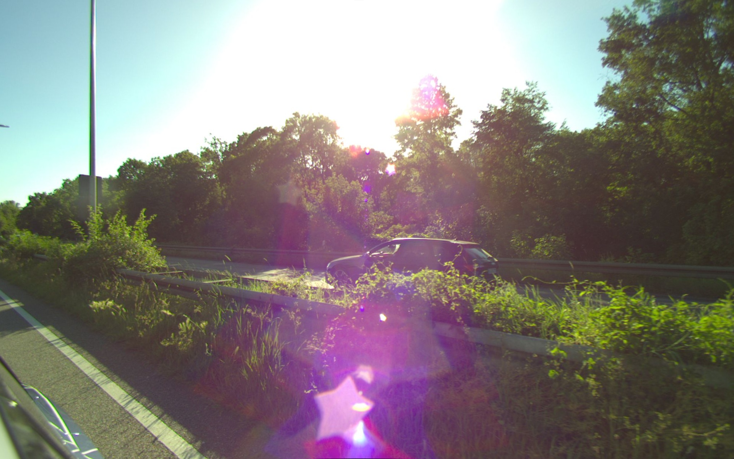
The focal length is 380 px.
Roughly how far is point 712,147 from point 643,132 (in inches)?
132

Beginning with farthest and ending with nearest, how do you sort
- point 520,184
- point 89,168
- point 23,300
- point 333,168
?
1. point 333,168
2. point 520,184
3. point 89,168
4. point 23,300

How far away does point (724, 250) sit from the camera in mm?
15055

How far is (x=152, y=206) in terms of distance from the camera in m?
46.1

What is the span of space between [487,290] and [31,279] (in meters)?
12.7

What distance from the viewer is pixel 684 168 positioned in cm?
1855

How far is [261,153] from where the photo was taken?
52.1 metres

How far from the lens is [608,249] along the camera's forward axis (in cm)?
2491

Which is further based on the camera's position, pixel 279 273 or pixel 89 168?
pixel 279 273

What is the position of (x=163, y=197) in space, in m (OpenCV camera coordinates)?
(-22.33, -3.33, 43.02)

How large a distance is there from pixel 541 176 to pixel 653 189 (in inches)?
373

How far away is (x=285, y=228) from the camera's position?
26.3 metres

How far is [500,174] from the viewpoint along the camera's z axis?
93.5 ft

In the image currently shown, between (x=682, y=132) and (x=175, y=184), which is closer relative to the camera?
(x=682, y=132)

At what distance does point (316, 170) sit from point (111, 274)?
50054 millimetres

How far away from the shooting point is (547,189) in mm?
25736

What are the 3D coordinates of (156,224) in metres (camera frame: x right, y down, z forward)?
(-21.43, -0.34, 40.02)

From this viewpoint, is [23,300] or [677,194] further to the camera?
[677,194]

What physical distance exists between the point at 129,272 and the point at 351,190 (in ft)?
60.2

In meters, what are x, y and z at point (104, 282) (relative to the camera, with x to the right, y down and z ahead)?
(-5.52, 1.13, 8.22)

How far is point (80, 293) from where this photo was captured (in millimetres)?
7874

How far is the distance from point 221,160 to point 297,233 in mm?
47437

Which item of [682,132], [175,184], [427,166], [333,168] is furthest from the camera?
[333,168]
